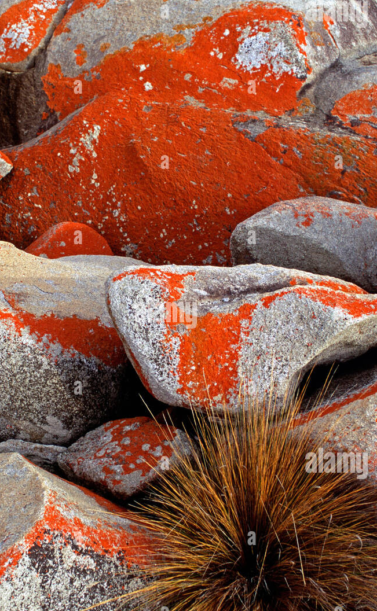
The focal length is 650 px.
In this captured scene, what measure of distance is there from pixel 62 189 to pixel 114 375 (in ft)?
6.59

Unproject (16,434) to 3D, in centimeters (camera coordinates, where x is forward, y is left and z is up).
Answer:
(328, 88, -66)

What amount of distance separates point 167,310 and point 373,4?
375 cm

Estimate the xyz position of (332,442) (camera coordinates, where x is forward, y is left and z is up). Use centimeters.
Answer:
(256, -57, -54)

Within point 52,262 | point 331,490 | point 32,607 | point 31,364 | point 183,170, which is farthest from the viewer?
point 183,170

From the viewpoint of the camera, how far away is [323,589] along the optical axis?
2.21m

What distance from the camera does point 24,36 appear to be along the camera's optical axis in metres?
5.37

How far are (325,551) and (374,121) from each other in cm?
329

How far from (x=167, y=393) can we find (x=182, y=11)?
3.49 metres

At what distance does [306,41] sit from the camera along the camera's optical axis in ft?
15.9

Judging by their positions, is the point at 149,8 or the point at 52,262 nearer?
the point at 52,262

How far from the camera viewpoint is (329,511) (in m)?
2.39

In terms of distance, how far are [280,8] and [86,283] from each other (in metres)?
2.63

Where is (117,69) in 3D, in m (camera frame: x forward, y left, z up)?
(5.09, 0.55, 1.82)

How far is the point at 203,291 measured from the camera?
2985 millimetres

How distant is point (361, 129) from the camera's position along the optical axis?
15.2ft

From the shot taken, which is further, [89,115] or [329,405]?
[89,115]

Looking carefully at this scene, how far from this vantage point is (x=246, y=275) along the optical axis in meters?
3.12

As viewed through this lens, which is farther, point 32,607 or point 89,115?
point 89,115

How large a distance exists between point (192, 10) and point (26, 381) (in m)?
3.34

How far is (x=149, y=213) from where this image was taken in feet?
15.4

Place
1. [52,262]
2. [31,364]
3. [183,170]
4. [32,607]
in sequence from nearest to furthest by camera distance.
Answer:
[32,607]
[31,364]
[52,262]
[183,170]

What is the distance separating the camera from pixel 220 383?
2781mm
